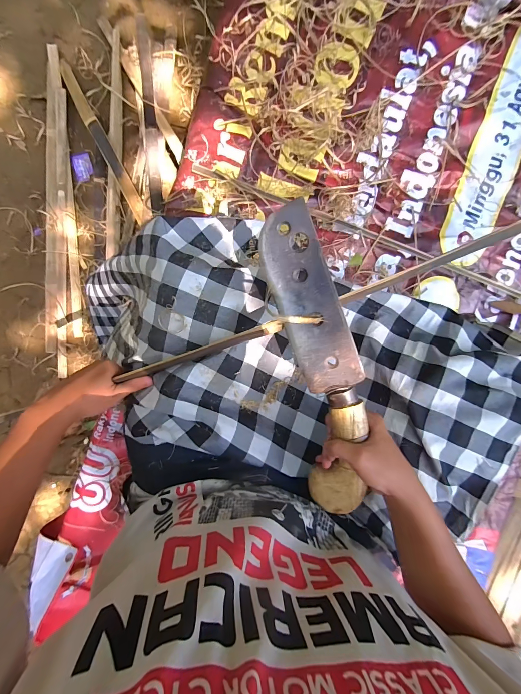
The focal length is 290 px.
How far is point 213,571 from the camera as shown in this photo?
0.242m

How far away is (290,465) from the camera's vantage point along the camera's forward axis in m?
0.425

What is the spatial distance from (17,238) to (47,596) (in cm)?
97.8

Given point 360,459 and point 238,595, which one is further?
point 360,459

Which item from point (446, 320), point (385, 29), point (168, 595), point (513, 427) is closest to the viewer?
point (168, 595)

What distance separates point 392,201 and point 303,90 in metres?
0.258

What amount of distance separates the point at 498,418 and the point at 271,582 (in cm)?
33.5

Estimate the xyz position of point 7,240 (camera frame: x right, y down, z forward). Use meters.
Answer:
(-0.808, -0.340, 0.935)

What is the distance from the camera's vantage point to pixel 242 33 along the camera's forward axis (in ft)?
1.689

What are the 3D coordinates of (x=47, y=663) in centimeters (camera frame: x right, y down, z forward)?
(-14.2, 21.1, 19.5)

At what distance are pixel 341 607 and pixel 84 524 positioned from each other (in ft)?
1.757

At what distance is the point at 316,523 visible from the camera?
36.2cm

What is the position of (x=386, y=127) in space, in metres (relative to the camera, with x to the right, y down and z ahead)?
(0.238, -0.413, 0.551)

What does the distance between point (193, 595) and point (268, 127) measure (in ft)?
2.179

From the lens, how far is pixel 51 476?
3.277 feet

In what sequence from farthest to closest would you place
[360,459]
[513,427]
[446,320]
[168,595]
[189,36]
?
[189,36], [446,320], [513,427], [360,459], [168,595]

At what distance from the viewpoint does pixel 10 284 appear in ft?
3.138

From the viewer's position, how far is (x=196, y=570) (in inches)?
9.64

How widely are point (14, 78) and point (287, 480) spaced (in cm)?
135.6

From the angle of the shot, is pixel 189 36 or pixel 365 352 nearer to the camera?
pixel 365 352

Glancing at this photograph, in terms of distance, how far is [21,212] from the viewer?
0.918 metres

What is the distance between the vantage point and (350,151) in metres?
0.545

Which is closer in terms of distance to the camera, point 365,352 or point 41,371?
point 365,352
